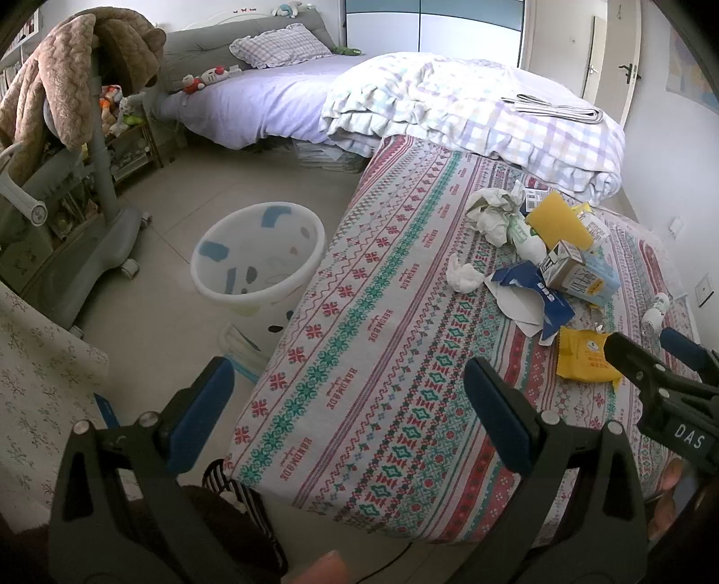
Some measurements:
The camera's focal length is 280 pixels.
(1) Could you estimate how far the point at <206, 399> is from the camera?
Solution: 7.9 cm
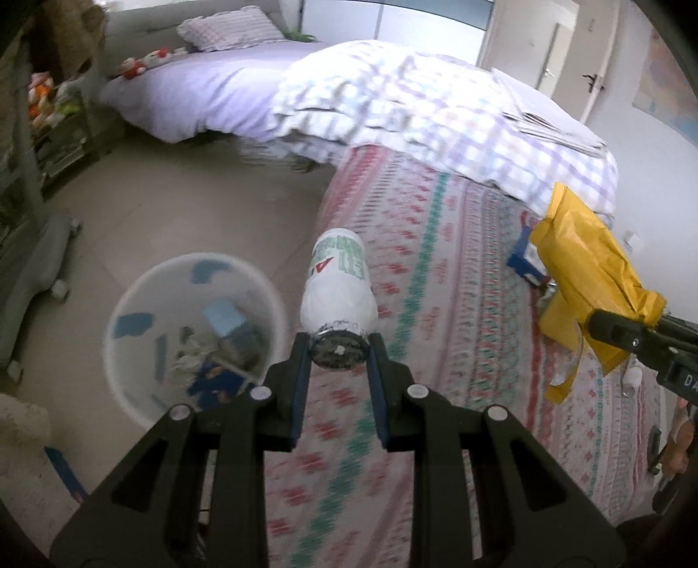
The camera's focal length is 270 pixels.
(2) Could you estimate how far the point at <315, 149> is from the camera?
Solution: 52.5 cm
